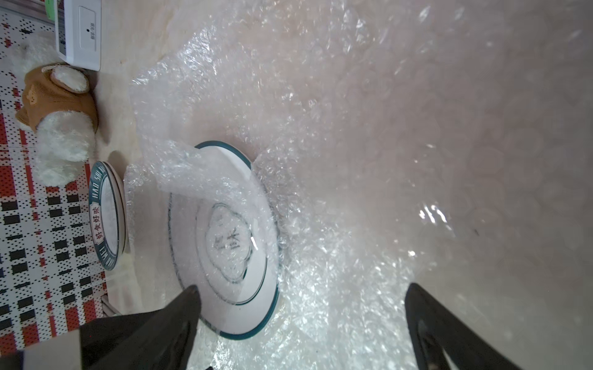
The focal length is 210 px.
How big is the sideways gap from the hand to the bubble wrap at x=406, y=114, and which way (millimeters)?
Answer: Should be 64 mm right.
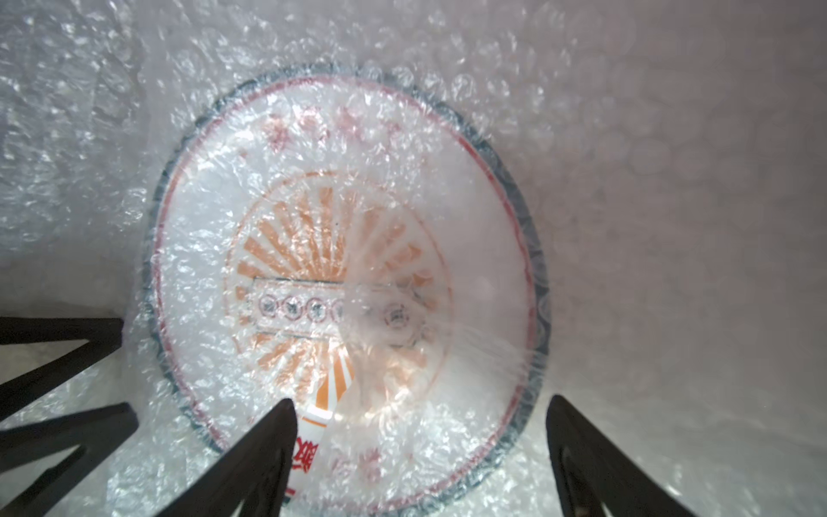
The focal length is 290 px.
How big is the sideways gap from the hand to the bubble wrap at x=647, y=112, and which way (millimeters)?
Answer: Should be 86 mm right.
